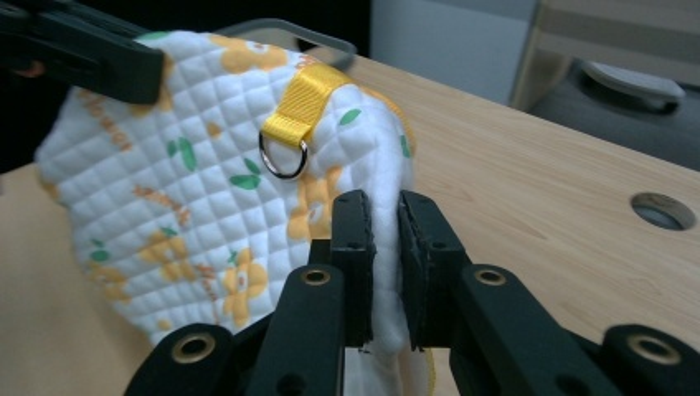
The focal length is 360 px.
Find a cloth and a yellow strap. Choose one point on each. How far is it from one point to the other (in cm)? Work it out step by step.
Cloth: at (195, 228), depth ≈ 17.4 cm
Yellow strap: at (289, 124), depth ≈ 13.7 cm
Difference in the image plane ≈ 6.7 cm
Depth difference = 17.4 - 13.7 = 3.7 cm
Total distance = √(difference in the image plane² + depth difference²) = √(6.7² + 3.7²) = 7.7 cm
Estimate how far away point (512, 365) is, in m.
0.049
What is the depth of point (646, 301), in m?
0.264
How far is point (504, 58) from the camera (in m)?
1.315
